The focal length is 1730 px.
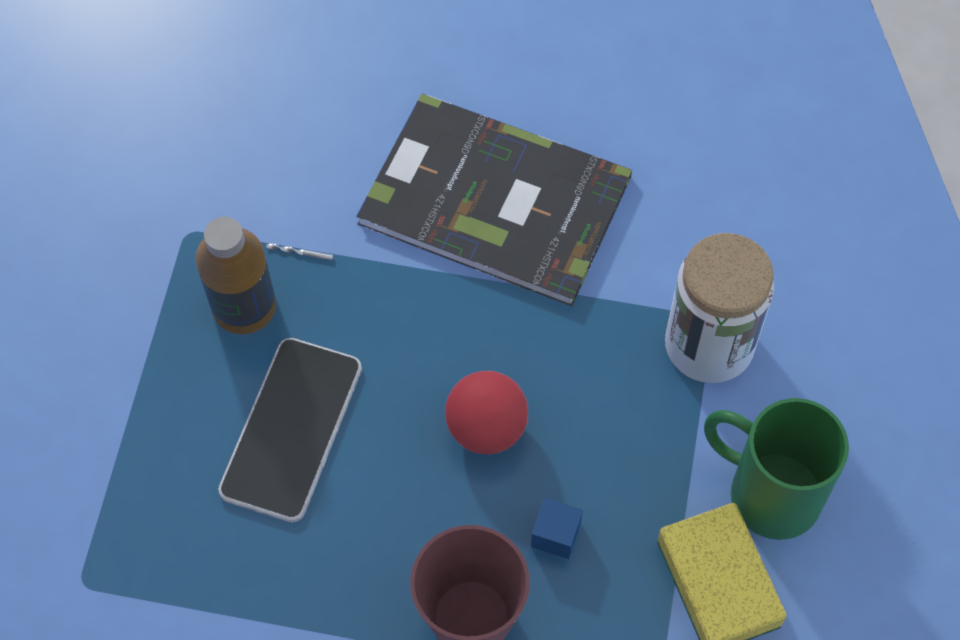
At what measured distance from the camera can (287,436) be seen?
4.611 ft

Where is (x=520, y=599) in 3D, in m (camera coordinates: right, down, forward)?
(0.030, 0.206, 1.277)

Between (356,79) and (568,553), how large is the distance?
488 mm

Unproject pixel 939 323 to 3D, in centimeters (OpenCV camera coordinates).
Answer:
(38.7, 0.3, 145.6)

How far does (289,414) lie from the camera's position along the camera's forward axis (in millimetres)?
1414

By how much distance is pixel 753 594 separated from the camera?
4.338ft

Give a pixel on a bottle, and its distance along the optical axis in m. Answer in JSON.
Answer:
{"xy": [235, 277], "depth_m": 1.372}

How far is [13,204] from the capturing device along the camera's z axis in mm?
1512

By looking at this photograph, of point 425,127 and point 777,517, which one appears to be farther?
point 425,127

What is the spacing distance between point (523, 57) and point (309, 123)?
204 millimetres

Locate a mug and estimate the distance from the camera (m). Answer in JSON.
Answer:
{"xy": [789, 456], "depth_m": 1.398}

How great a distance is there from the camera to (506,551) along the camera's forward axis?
4.226 ft

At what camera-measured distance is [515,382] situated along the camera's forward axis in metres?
1.38

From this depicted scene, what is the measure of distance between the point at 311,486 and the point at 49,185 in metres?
0.37

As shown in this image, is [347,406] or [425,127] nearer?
[347,406]

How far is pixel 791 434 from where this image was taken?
136.0cm

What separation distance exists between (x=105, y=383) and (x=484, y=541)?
36.3 cm

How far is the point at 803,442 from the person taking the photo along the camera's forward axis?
1364 mm
